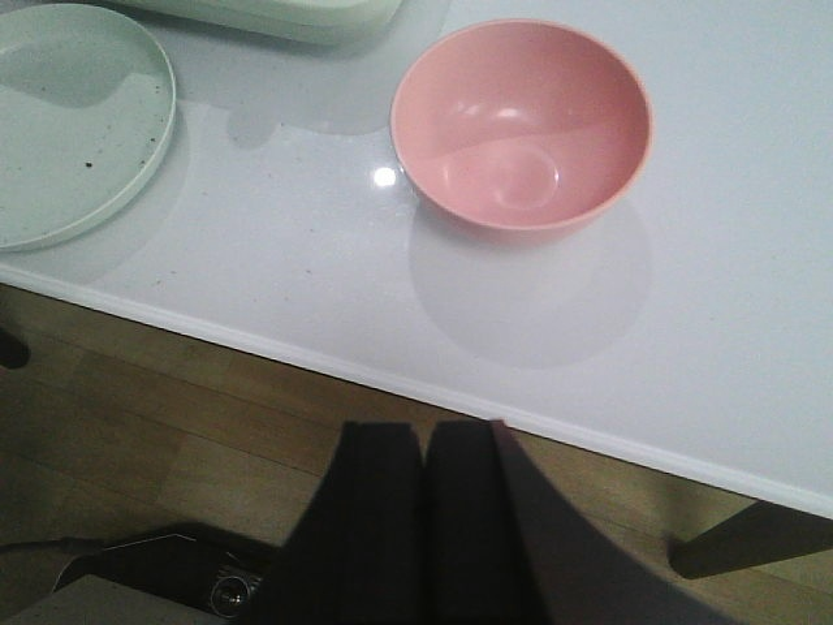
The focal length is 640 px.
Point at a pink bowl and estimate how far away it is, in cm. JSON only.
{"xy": [522, 120], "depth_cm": 38.7}
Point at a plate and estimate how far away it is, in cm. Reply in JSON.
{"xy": [87, 85], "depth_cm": 41.9}
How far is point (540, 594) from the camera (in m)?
0.067
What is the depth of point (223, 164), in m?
0.396
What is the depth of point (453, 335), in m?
0.347
